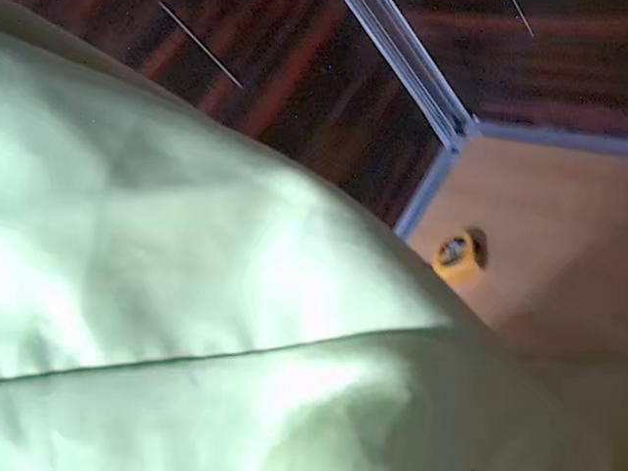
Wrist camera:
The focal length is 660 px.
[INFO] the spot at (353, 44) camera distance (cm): 87.7
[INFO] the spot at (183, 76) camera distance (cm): 77.3
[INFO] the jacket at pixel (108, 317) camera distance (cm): 16.2
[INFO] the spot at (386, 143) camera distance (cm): 93.5
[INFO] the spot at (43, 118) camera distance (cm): 16.7
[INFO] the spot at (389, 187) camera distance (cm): 95.2
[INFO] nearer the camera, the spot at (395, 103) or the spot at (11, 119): spot at (11, 119)
